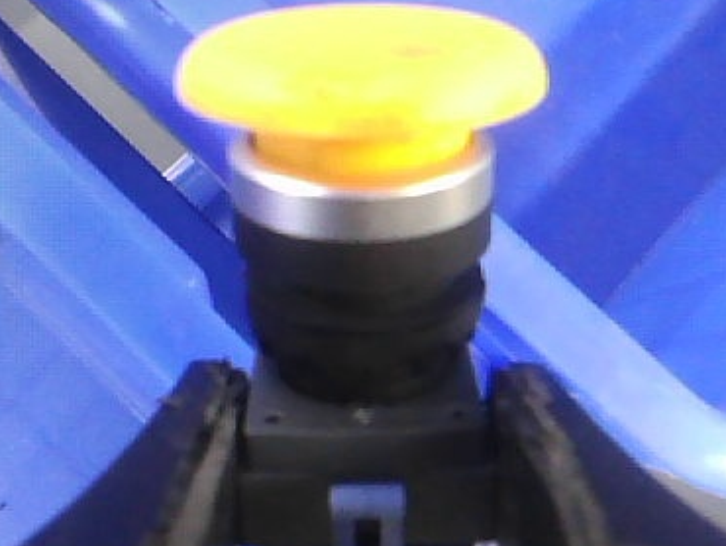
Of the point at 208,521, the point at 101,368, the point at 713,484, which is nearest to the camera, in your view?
the point at 208,521

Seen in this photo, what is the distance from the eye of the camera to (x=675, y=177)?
1.259 ft

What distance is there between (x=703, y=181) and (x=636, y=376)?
22.3 centimetres

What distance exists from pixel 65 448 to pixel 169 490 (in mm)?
250

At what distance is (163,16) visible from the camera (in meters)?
0.20

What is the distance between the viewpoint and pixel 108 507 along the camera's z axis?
8.7cm

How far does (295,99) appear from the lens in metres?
0.10

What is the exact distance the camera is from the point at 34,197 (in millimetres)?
198

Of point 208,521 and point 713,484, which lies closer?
point 208,521

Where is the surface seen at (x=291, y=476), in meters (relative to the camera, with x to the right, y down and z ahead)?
(-0.008, 0.023, 0.111)

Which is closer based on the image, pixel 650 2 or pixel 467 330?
pixel 467 330

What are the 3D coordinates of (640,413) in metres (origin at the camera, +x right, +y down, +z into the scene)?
(0.052, 0.026, 0.183)

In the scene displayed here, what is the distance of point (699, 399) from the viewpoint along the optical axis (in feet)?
0.61

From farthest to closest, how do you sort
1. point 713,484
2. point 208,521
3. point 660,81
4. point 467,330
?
point 660,81 > point 713,484 > point 467,330 > point 208,521

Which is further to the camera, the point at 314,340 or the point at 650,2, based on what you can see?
the point at 650,2

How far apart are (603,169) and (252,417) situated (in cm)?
29.5

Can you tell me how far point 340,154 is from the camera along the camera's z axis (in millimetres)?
102

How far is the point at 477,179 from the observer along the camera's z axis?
10.6cm

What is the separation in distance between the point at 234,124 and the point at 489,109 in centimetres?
2.8

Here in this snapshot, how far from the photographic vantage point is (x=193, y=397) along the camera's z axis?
11.2 centimetres

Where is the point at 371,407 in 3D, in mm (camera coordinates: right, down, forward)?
(1, 15, 113)

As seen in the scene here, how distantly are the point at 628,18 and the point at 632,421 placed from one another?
0.26 m

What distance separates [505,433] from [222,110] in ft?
0.15
